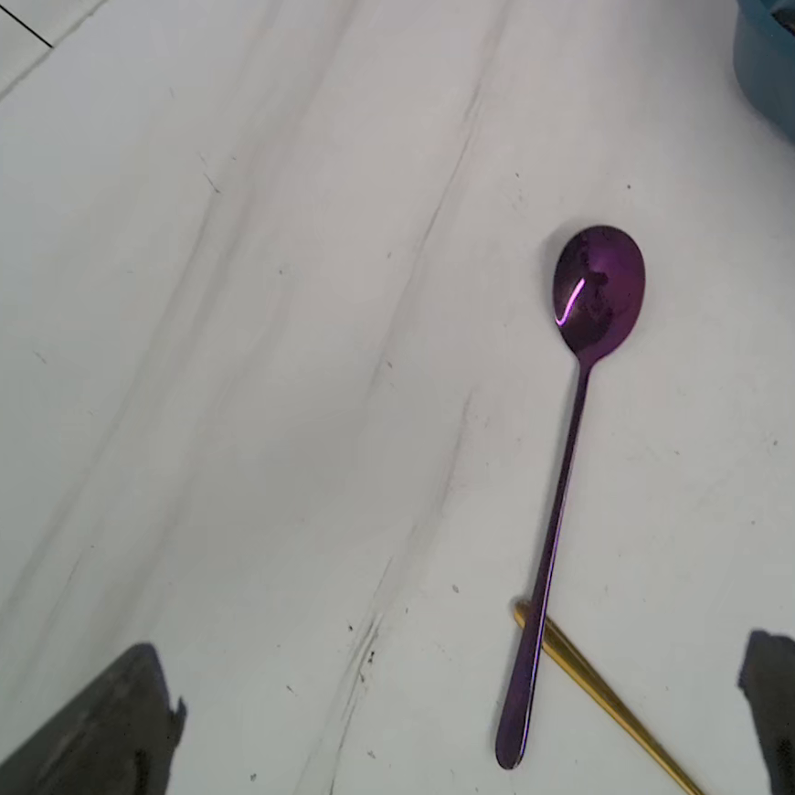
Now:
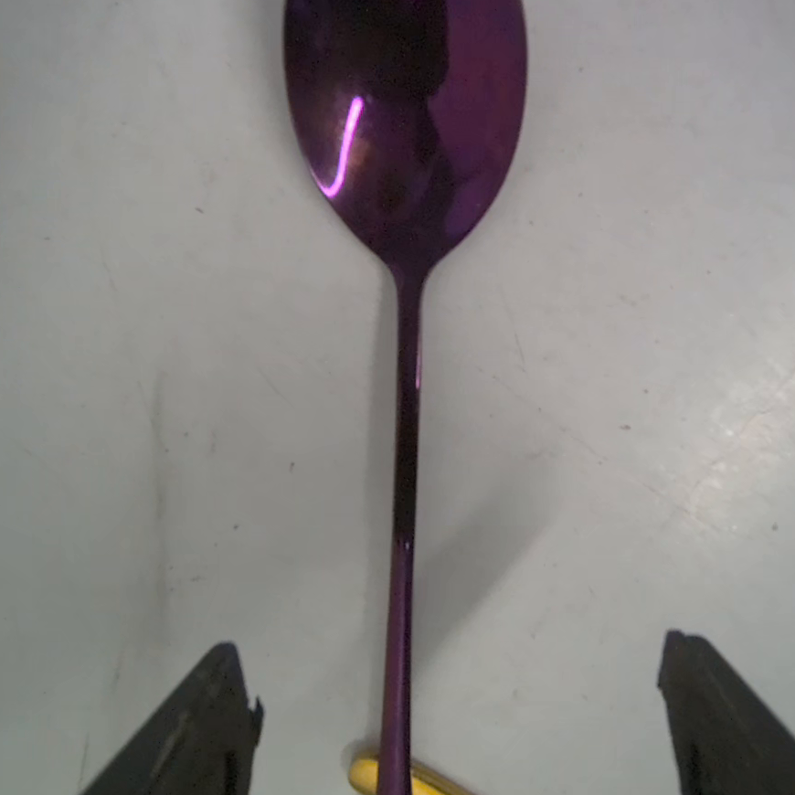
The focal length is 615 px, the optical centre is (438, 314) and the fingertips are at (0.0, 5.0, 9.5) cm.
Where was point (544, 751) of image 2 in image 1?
[616, 630]
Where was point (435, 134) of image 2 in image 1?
[605, 300]
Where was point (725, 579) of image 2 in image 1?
[726, 548]
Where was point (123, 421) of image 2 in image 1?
[452, 405]
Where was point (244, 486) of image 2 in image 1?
[495, 445]
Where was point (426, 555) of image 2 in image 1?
[571, 495]
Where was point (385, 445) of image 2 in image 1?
[563, 434]
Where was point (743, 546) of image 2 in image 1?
[735, 530]
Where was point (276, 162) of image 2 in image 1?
[539, 314]
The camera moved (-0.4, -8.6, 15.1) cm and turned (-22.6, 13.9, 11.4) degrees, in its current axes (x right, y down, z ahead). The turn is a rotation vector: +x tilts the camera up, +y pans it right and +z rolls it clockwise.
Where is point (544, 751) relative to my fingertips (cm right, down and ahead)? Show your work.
Same point in image 1: (616, 630)
Lens distortion: small
Without the rotation = (616, 630) rotated by (22.6, -13.9, -11.4) degrees = (480, 336)
Parallax in y = 336 − 751 = -415 px
Pixels from centre = 336 − 314 = 22 px
Depth = (focal length × move down − pixels from centre × move ahead) ÷ parallax = (615 × (-8.6) − 22 × 15.1) ÷ (-415) = (-5289 − 332.2) ÷ (-415) = -5621.2 ÷ (-415) = 13.5 cm
Right of the camera ≈ 2.3 cm
Down from the camera ≈ 9.0 cm
From the fingertips = (right, down, depth) − fingertips = (2.3, 9.0, 13.5) − (0.0, 5.0, 9.5) = (2.3, 4.0, 4.0) cm
Would the fingertips close on that exact spot? no
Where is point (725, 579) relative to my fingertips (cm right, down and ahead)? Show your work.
Same point in image 1: (726, 548)
Lens distortion: small
Without the rotation = (726, 548) rotated by (22.6, -13.9, -11.4) degrees = (562, 248)
Parallax in y = 248 − 579 = -331 px
Pixels from centre = 248 − 314 = -66 px
Depth = (focal length × move down − pixels from centre × move ahead) ÷ parallax = (615 × (-8.6) − (-66) × 15.1) ÷ (-331) = (-5289 − (-996.6)) ÷ (-331) = -4292.4 ÷ (-331) = 13.0 cm
Right of the camera ≈ 6.0 cm
Down from the camera ≈ 5.2 cm
From the fingertips = (right, down, depth) − fingertips = (6.0, 5.2, 13.0) − (0.0, 5.0, 9.5) = (6.0, 0.2, 3.5) cm
Would the fingertips close on that exact spot? no
